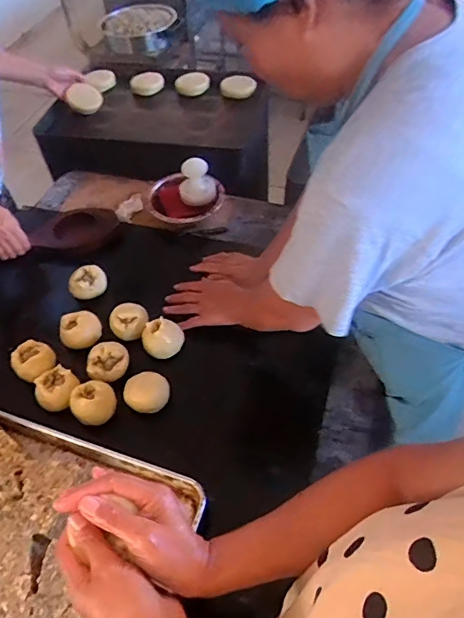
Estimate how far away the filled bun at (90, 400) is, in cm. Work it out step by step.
Edge pixels: (69, 403), (117, 403)
Physical size ≈ 8.3 cm
Size in pixels = 117 - 69 = 48 px
Focal length ≈ 470 px
Depth = focal length × physical size / size in pixels = 470 × 8.3 / 48 = 81.3 cm
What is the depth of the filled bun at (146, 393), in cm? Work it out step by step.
Edge pixels: (122, 393), (170, 393)
Physical size ≈ 8.5 cm
Size in pixels = 170 - 122 = 48 px
Depth = focal length × physical size / size in pixels = 470 × 8.5 / 48 = 83.2 cm
